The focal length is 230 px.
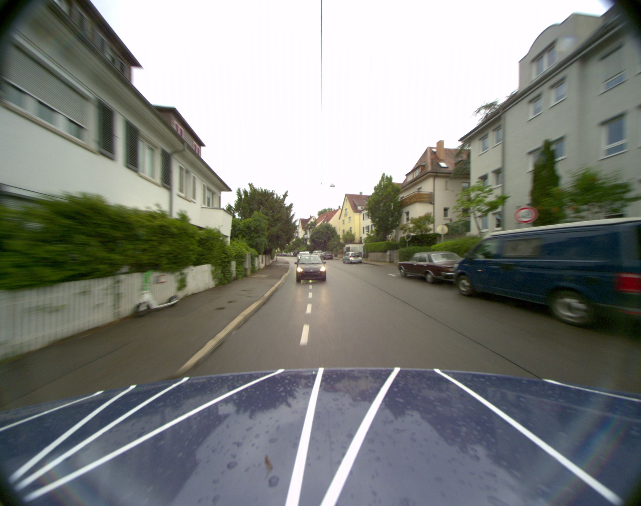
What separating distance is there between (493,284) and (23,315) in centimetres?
951

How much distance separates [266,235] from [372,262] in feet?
40.1

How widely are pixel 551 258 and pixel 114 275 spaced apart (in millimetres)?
9258

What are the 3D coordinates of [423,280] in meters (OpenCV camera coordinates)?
(5.41, 1.31, 12.03)

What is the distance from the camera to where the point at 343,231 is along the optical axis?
212 feet

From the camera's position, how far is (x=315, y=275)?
11.9 metres

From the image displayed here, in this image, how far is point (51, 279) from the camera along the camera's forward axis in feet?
12.8

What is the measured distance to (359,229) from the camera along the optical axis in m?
56.3

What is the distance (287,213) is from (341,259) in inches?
608

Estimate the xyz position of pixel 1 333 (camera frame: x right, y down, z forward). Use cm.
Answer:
(-444, 108, 312)

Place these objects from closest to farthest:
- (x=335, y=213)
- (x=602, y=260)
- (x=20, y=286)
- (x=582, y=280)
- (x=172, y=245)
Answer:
(x=20, y=286) → (x=602, y=260) → (x=582, y=280) → (x=172, y=245) → (x=335, y=213)

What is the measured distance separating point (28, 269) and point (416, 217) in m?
26.8

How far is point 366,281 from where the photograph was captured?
12503 millimetres

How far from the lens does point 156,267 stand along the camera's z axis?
5987 mm

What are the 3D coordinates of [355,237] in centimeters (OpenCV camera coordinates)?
(723, -397, 4833)

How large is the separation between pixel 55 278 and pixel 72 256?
424mm

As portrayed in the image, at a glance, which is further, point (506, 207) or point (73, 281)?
point (506, 207)

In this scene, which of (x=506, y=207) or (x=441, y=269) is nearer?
(x=441, y=269)

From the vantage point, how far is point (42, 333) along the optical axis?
359cm

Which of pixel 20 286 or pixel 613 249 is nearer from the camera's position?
pixel 20 286

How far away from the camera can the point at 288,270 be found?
20853 millimetres

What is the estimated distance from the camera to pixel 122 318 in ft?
16.7

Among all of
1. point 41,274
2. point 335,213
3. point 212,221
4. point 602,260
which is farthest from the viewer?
point 335,213
